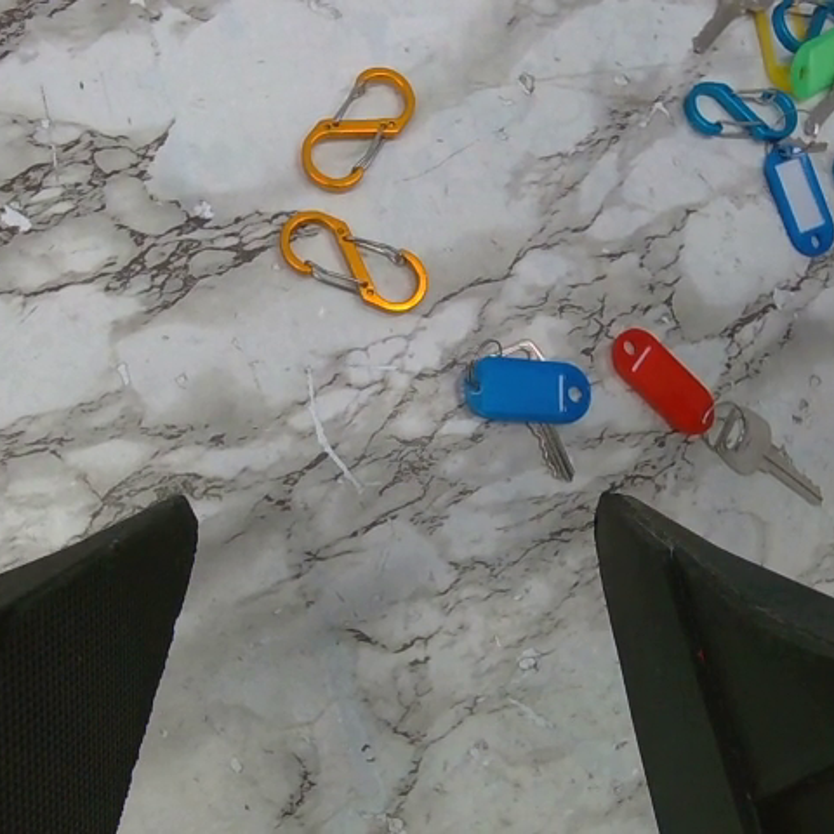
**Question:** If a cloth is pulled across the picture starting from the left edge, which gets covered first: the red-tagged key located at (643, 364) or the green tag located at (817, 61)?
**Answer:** the red-tagged key

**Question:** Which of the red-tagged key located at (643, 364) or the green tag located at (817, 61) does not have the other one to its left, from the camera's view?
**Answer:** the red-tagged key

